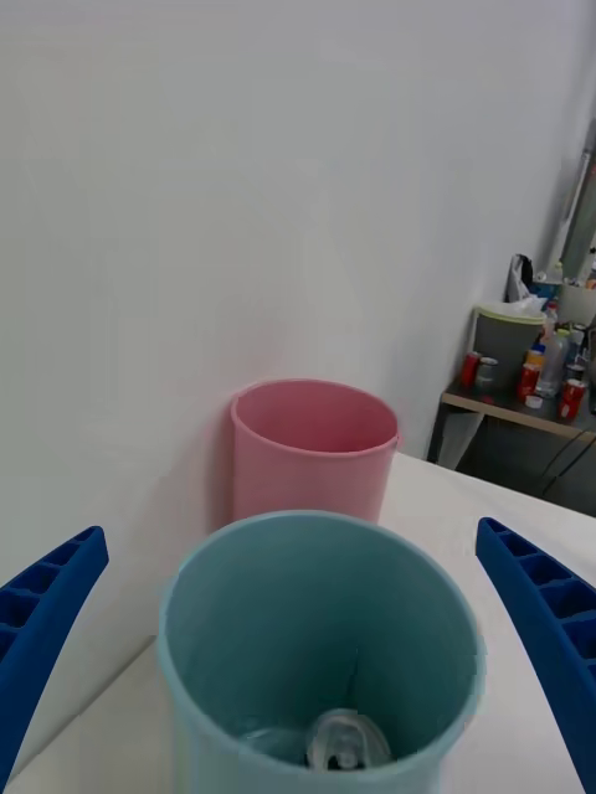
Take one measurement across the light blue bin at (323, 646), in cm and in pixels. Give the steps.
Real size ≈ 15.9 cm
Edge pixels: (158, 652), (486, 652)
Apparent size = 486 - 158 = 328 px
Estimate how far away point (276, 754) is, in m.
0.386
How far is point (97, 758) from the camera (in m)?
0.381
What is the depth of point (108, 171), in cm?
30.1
